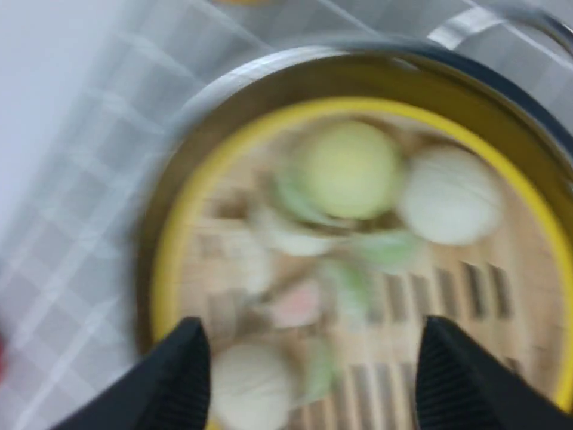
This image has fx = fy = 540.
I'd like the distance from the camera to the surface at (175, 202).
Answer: 12.1 inches
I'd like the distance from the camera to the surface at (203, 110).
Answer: 12.2 inches
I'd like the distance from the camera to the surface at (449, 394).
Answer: 3.7 inches
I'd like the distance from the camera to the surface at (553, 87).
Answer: 12.3 inches
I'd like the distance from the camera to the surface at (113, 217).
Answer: 15.4 inches
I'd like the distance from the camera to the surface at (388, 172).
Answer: 10.8 inches
